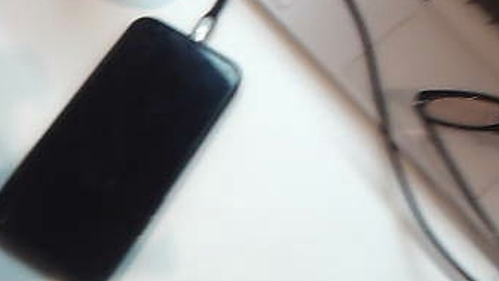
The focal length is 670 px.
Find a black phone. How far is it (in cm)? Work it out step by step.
Position in the image: (76, 202)
Opposite edges: (35, 262), (190, 39)
Span in pixels = sqrt((190 - 35)^2 + (262 - 39)^2) = 272 px
Actual span: about 16.6 cm
Distance from the camera = focal length * actual span / span in pixels = 670 * 16.6 / 272 = 40.9 cm
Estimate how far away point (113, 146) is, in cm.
40.0
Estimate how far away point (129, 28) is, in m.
0.427
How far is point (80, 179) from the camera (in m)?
0.393
